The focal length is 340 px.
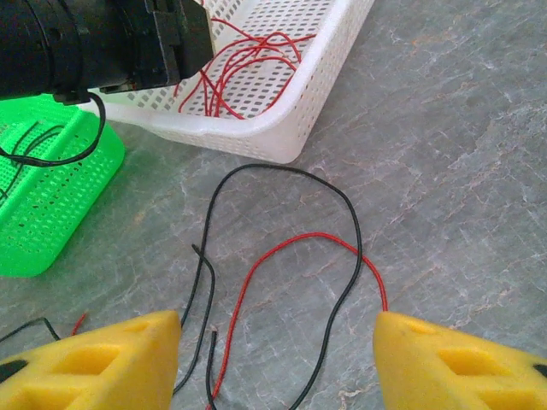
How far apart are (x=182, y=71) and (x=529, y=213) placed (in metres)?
0.276

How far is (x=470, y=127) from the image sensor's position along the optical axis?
287mm

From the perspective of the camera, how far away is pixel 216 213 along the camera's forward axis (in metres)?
0.342

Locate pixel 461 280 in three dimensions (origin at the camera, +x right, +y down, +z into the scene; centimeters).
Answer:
(13.1, 5.6, 23.6)

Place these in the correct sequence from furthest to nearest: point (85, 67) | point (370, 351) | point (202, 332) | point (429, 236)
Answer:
point (202, 332)
point (429, 236)
point (370, 351)
point (85, 67)

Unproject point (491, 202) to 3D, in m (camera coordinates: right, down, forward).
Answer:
(0.164, 0.000, 0.253)

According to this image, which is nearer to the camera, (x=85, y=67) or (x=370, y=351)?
(x=85, y=67)

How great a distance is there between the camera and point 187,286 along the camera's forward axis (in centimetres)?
31.4

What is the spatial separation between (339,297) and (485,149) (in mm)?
171

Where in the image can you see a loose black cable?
(346, 197)

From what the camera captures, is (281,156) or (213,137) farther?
(281,156)

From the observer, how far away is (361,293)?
25.6 centimetres

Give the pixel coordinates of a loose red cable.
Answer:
(290, 241)

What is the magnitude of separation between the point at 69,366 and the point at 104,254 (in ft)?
1.110

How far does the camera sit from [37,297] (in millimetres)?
378

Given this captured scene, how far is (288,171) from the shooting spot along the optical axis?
1.097ft

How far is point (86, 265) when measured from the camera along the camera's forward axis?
374mm

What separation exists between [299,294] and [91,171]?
0.285 metres

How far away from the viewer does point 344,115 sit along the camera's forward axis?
0.342 metres
